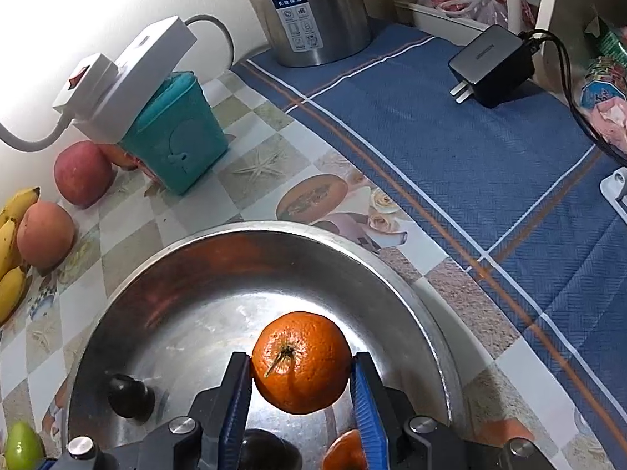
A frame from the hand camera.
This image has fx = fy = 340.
In reality, the tangerine is 34 mm wide.
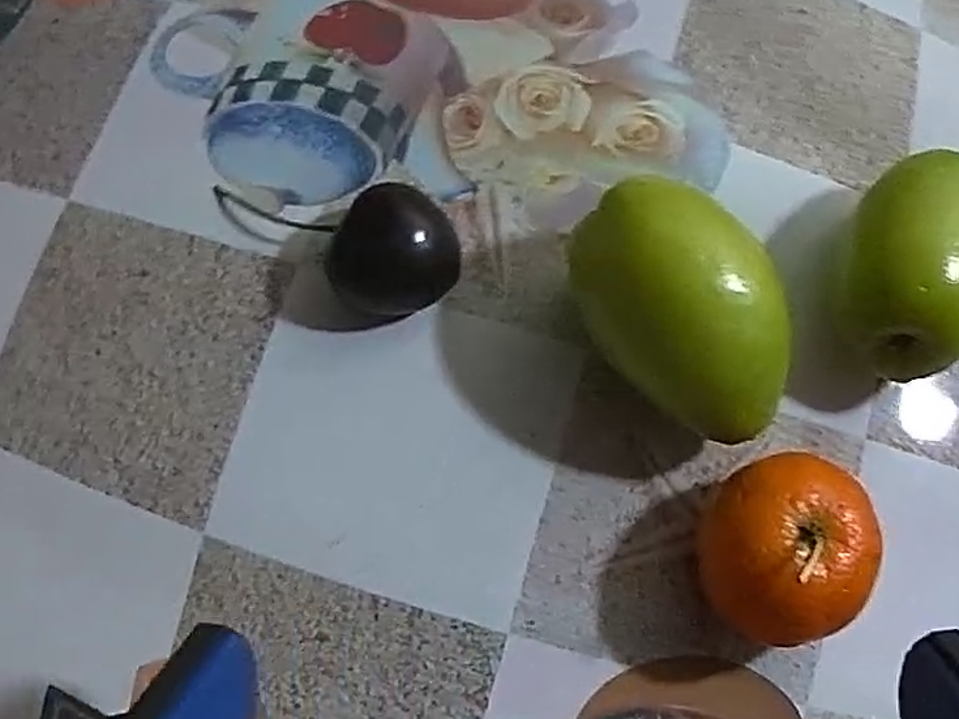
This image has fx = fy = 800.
In reality, the dark plum is 26 mm wide.
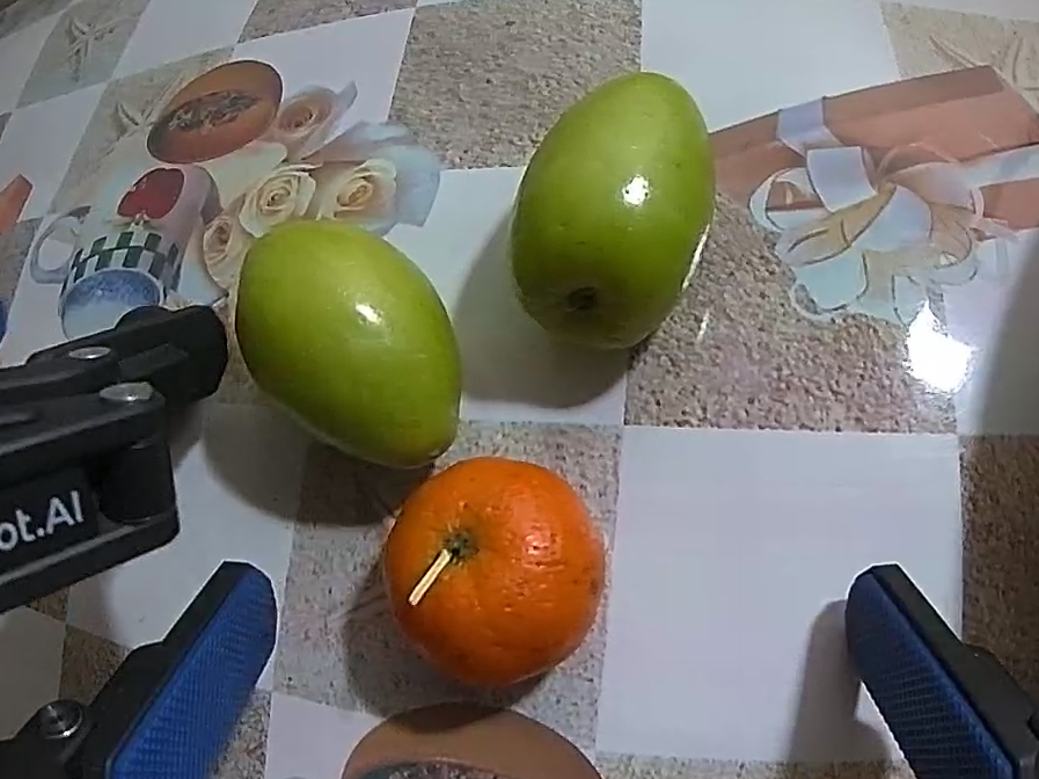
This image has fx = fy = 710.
In reality, the mandarin is 34 mm wide.
